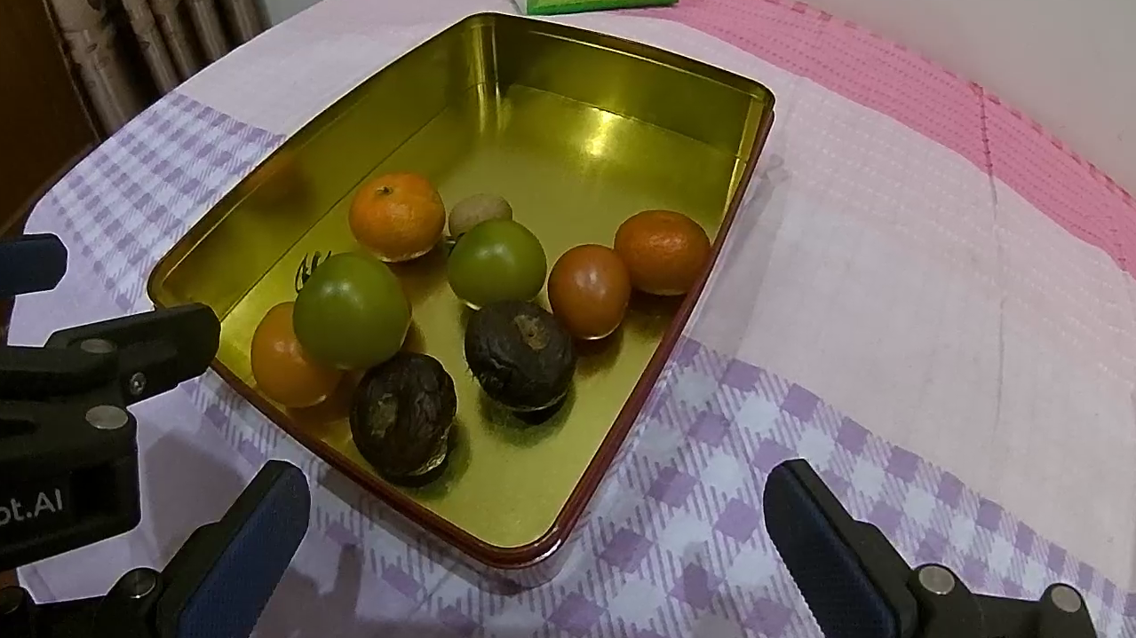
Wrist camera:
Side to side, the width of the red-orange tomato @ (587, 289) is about 1.1 in.
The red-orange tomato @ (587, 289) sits 7.3 in from the camera.
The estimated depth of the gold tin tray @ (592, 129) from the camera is 11.0 in.
